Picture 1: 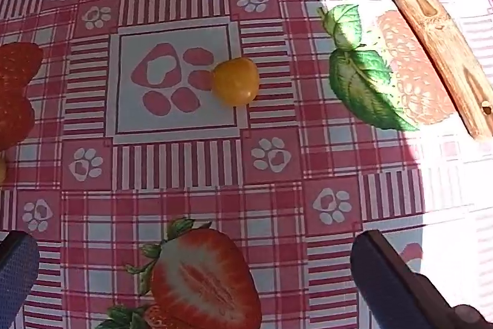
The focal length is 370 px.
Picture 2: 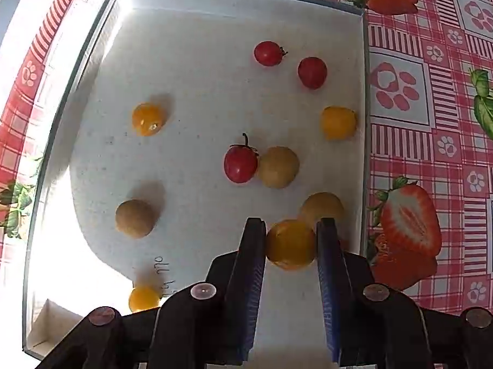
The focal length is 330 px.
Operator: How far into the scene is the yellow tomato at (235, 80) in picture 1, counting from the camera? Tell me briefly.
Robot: It's roughly 7.1 inches from the lens.
